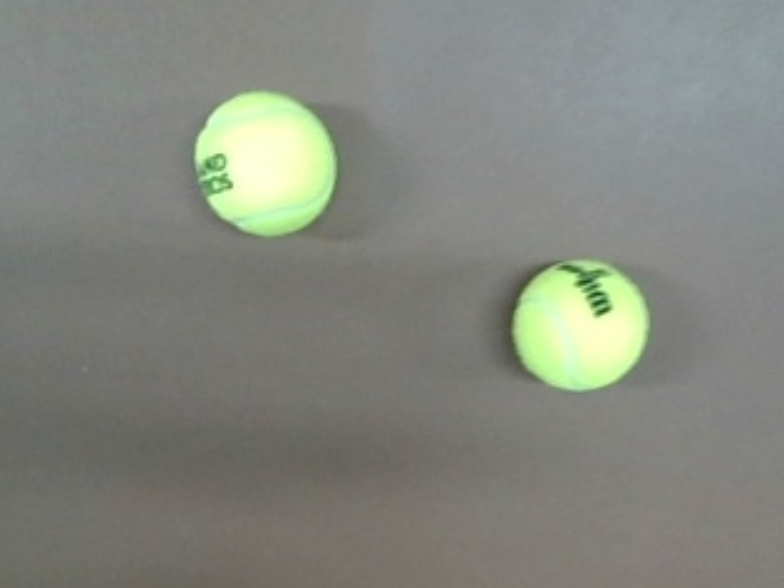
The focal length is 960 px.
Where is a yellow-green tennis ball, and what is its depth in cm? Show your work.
Pixel: (261, 155)
Edges: (214, 112), (316, 214)
Apparent span = √((316 − 214)² + (214 − 112)²) = 144 px
Actual span ≈ 6.6 cm
Depth = focal length × actual span ÷ apparent span = 960 × 6.6 ÷ 144 = 44.0 cm
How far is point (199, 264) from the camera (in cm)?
52.5
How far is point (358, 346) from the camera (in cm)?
53.9
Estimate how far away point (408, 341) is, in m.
0.538
